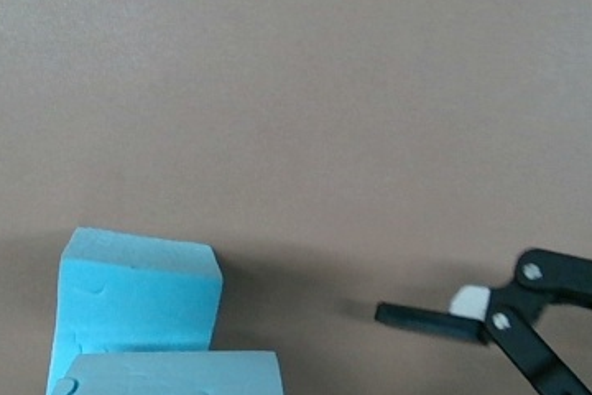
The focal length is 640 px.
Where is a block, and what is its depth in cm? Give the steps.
Position in the image: (130, 290)
Opposite edges: (56, 318), (211, 334)
Apparent size = sqrt((211 - 56)^2 + (334 - 318)^2) = 156 px
True size: about 5.4 cm
Depth = focal length * true size / apparent size = 640 * 5.4 / 156 = 22.2 cm
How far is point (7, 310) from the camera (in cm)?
28.4
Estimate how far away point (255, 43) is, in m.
0.271
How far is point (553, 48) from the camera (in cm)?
28.4
